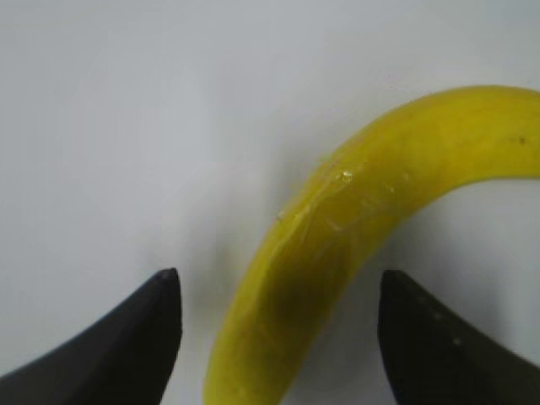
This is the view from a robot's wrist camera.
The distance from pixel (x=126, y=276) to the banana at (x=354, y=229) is 11 cm.
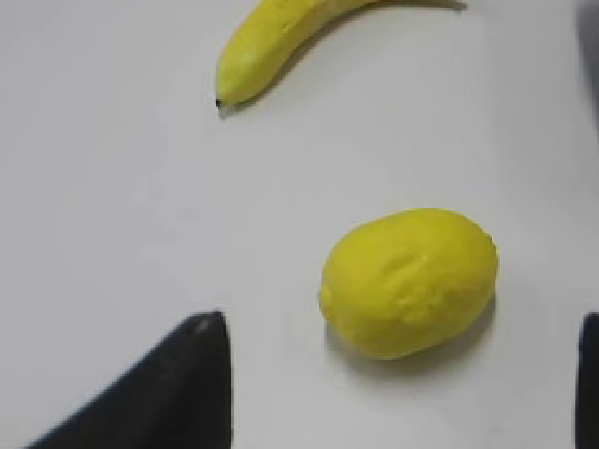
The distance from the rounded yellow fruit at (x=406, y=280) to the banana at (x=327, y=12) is 22 cm.
